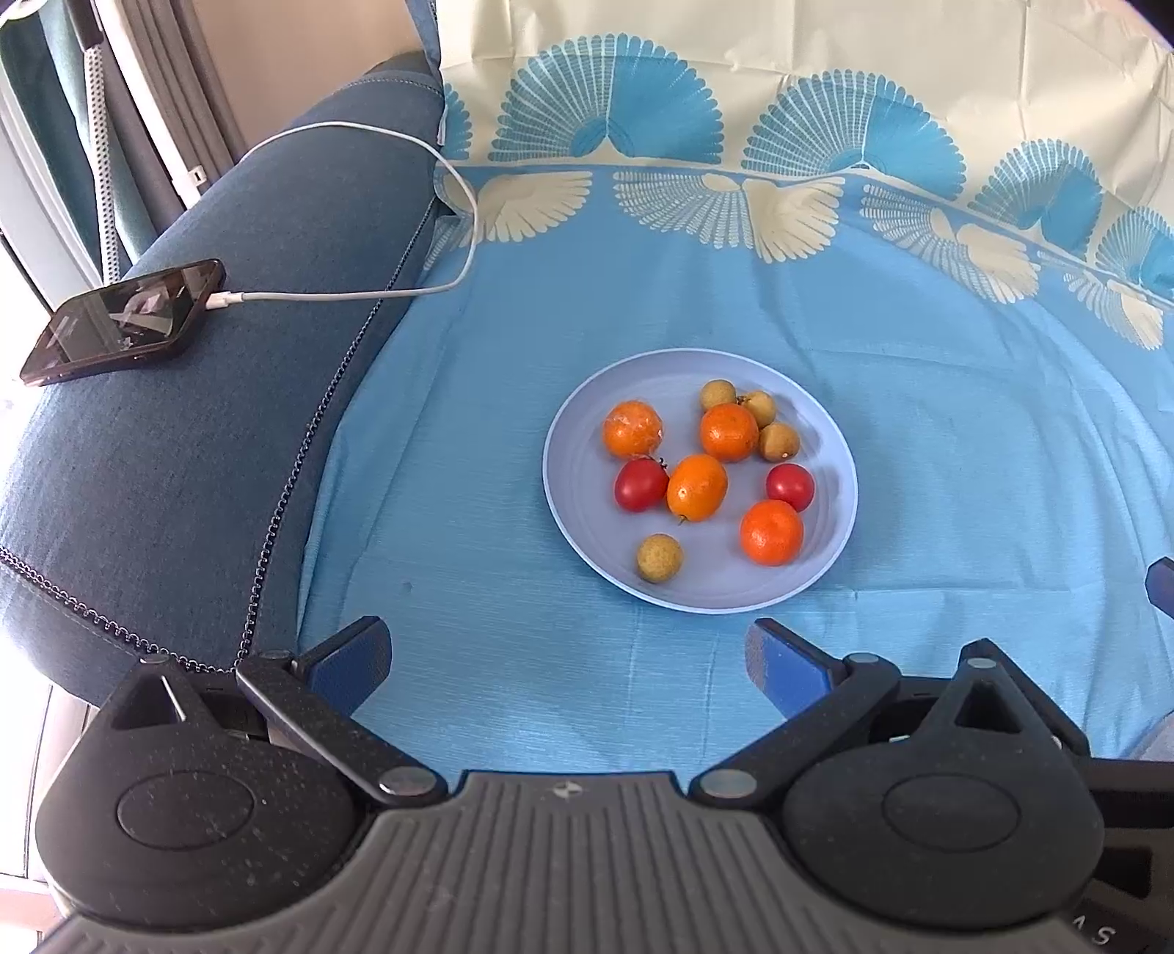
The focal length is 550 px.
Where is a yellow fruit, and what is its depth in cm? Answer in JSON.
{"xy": [658, 558], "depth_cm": 28.8}
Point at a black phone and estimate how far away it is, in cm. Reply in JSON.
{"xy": [144, 319], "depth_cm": 22.3}
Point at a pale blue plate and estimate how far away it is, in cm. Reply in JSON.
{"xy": [715, 581], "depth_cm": 29.5}
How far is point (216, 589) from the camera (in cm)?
23.8
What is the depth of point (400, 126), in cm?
42.7
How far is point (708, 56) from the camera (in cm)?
43.0
